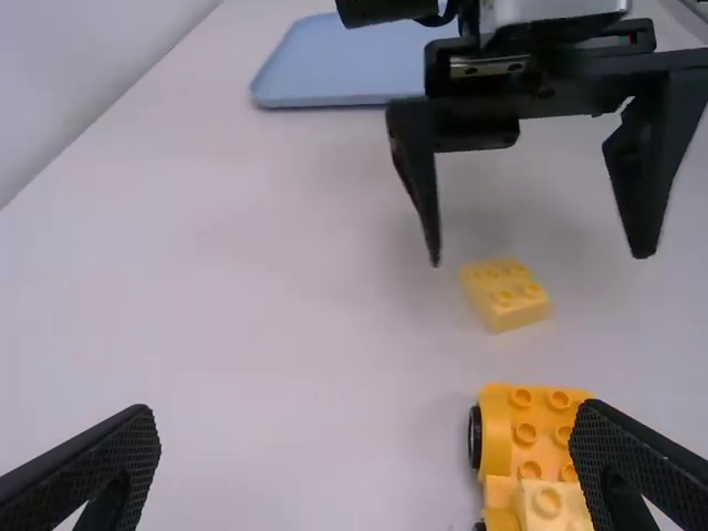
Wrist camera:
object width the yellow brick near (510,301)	3.8 cm
